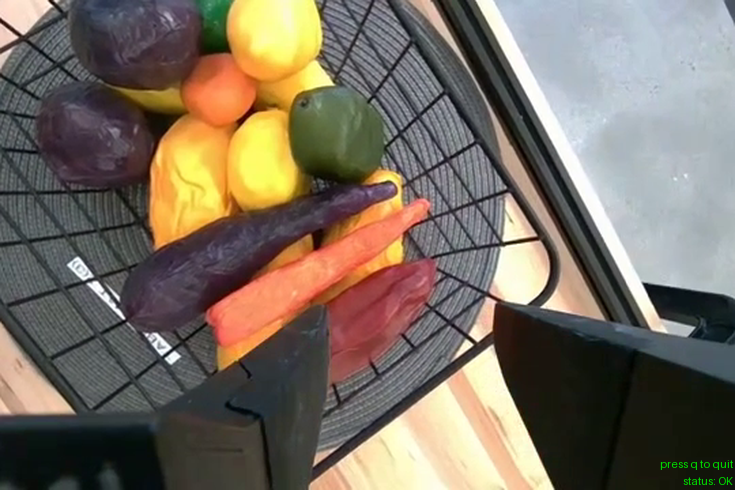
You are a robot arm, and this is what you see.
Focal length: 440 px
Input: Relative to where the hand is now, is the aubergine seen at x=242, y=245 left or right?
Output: Left
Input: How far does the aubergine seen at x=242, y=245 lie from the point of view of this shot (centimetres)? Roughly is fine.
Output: About 24 cm
